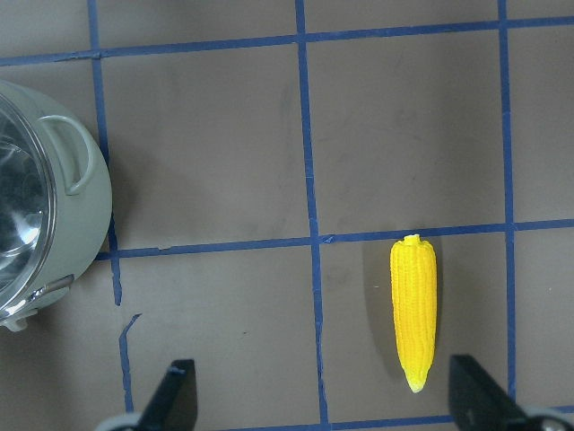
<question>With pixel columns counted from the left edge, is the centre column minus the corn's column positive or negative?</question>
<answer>negative</answer>
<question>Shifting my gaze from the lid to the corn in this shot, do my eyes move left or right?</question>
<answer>right</answer>
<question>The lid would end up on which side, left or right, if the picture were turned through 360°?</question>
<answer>left</answer>
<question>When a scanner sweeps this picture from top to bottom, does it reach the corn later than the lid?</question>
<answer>yes</answer>
